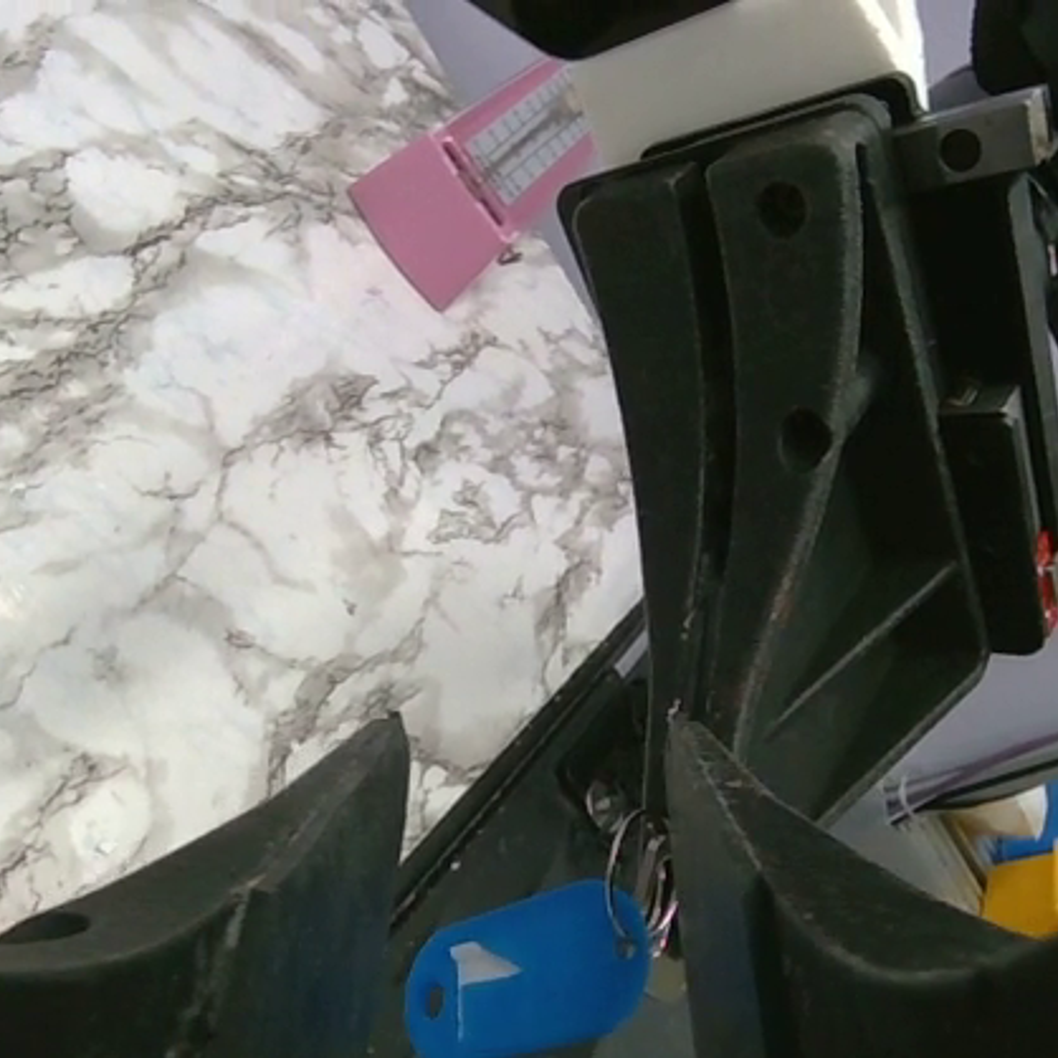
is the blue tag thinner than 0.3 inches across
Reply YES or NO. NO.
From the image, estimate how long the blue tag really is. [inches] Approx. 1.4 inches.
Estimate the distance between the camera and the blue tag. [inches] Approx. 5.4 inches.
